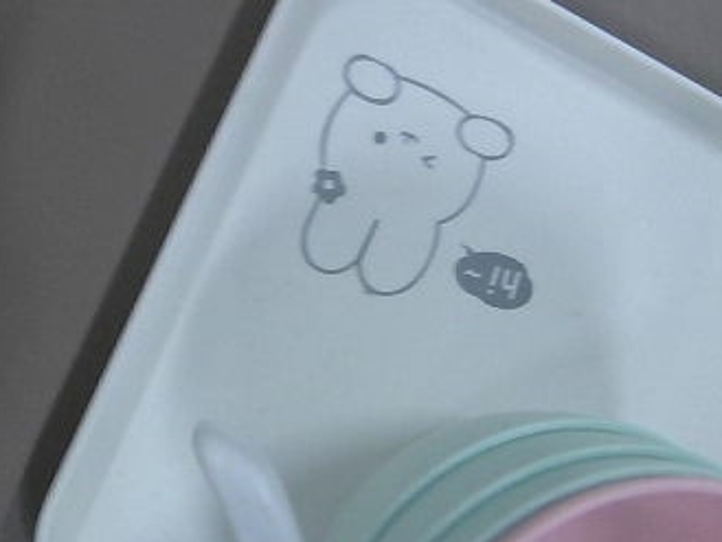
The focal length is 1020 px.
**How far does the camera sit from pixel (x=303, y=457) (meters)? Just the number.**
0.311

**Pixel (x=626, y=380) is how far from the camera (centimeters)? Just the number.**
34.9

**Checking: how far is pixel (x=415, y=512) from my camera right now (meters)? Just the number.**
0.256

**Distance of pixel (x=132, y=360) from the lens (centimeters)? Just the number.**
28.1

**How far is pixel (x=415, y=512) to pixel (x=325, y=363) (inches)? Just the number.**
2.6

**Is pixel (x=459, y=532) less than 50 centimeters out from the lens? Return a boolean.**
true

